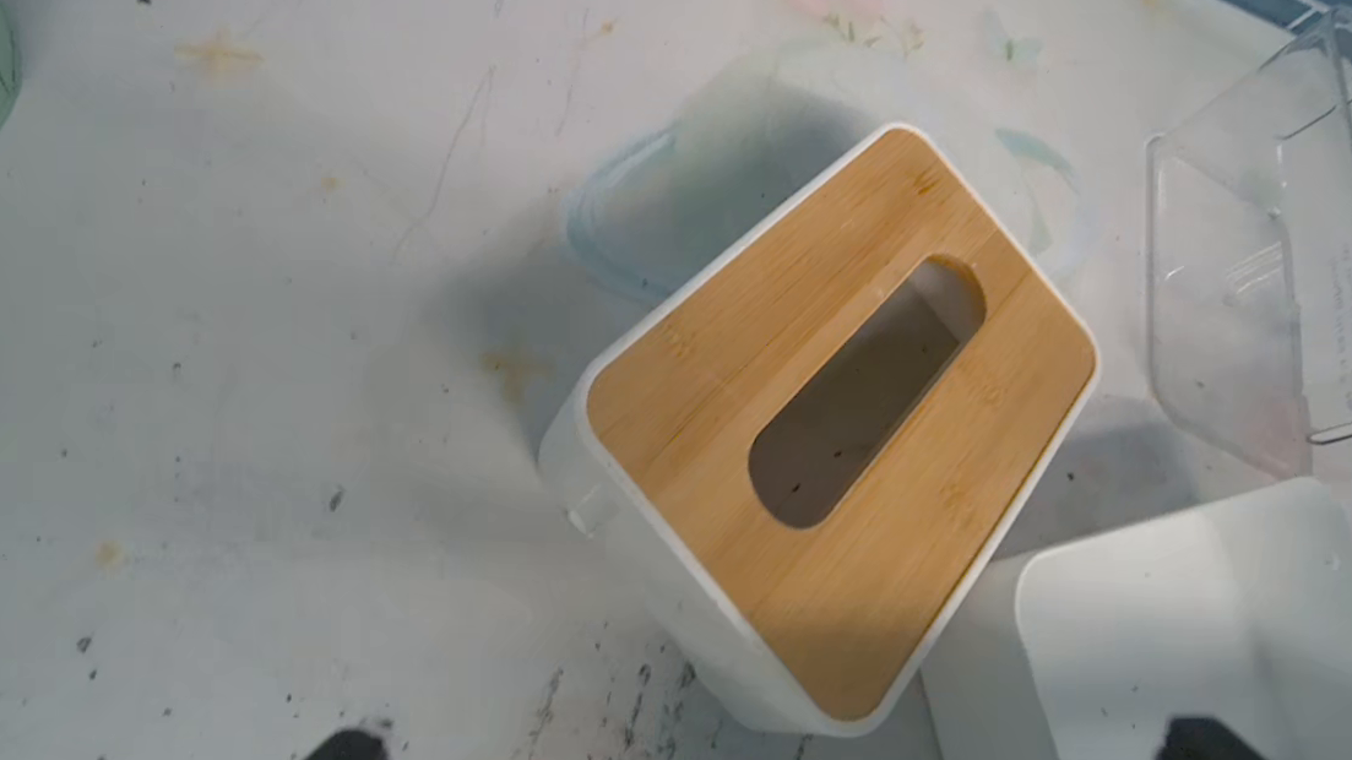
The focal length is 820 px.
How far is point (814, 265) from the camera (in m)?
0.266
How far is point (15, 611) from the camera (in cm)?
19.9
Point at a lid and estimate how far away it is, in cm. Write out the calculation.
Position in the image: (772, 387)
Edges: (729, 253), (983, 553)
Size in pixels = sqrt((983 - 729)^2 + (553 - 253)^2) = 393 px
True size ≈ 11.5 cm
Depth = focal length * true size / size in pixels = 820 * 11.5 / 393 = 24.0 cm
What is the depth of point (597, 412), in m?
0.219
